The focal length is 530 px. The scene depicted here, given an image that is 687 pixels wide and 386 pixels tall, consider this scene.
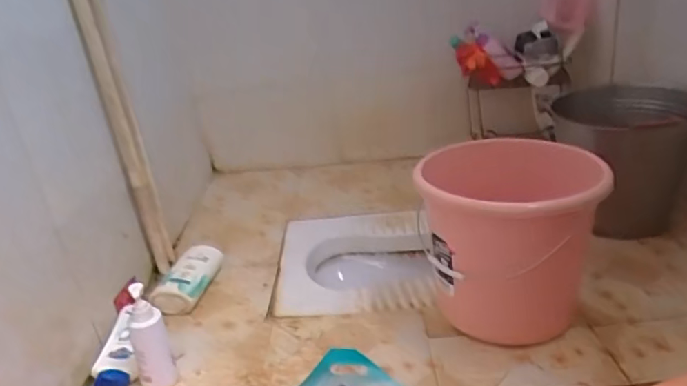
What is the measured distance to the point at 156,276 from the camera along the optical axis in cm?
125.7

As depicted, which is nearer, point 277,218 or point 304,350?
point 304,350

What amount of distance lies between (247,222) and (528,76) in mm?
852

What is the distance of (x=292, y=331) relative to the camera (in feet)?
3.396

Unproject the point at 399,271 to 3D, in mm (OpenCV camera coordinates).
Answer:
(144, 200, 1353)

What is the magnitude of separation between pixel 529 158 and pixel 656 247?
39.3cm

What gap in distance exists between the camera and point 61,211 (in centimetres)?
92.8

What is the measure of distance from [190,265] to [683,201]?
1075 millimetres

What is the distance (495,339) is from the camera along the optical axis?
36.73 inches

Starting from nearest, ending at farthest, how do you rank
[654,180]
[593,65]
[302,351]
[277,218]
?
[302,351]
[654,180]
[593,65]
[277,218]

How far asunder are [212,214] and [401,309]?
2.272ft

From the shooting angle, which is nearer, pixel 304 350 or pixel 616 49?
pixel 304 350

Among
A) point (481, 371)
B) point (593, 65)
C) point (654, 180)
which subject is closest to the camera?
point (481, 371)

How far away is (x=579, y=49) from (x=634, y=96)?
0.627 ft

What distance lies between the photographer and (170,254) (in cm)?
128.4

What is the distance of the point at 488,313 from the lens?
894 millimetres

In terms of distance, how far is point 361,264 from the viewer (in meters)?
1.364

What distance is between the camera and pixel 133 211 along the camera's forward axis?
1182 mm

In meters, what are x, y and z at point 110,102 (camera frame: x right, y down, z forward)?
(-0.493, -0.192, 1.119)

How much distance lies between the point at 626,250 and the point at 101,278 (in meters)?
1.082

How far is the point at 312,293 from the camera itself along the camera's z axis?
113.5 cm

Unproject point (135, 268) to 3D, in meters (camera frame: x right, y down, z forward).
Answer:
(-0.466, 0.169, 1.185)

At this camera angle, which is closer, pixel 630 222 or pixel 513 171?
pixel 513 171
